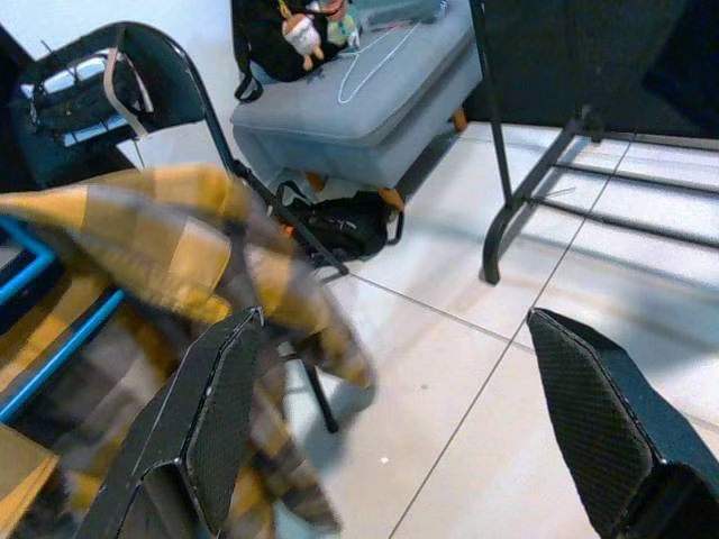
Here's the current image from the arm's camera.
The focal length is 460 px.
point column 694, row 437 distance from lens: 2.7 inches.
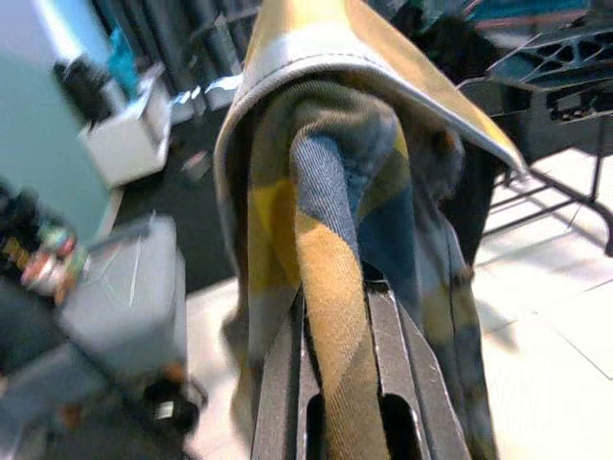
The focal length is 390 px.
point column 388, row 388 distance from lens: 2.5 inches.
